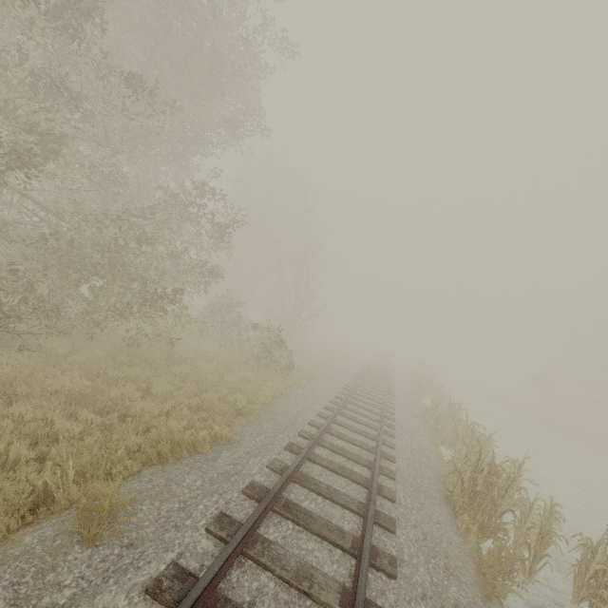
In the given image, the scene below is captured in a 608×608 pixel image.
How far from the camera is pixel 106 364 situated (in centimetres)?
955

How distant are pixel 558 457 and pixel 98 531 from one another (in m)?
25.4

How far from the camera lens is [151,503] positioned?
4.32 m

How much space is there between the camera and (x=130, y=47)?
10.6m

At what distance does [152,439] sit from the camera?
6.18 meters

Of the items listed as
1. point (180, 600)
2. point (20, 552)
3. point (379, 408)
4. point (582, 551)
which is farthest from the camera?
point (379, 408)

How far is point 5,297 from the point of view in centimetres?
792

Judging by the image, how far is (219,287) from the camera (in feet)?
104

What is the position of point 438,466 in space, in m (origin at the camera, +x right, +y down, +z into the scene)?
(4.14, 5.02, 9.36)

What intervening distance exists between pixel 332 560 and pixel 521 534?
19.4 feet

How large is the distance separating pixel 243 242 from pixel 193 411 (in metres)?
21.6

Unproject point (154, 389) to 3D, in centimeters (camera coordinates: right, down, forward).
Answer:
(-398, 226, 808)

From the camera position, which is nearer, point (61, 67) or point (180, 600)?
point (180, 600)

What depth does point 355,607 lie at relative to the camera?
331 centimetres

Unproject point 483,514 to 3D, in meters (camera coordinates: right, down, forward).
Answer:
(4.15, 4.88, 7.04)

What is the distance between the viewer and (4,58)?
6809 millimetres

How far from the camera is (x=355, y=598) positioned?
3420 mm

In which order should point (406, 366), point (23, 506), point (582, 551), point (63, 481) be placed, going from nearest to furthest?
point (23, 506) → point (63, 481) → point (582, 551) → point (406, 366)

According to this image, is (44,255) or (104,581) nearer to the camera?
(104,581)

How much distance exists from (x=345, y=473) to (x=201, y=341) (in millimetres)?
12269

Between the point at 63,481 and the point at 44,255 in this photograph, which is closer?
the point at 63,481
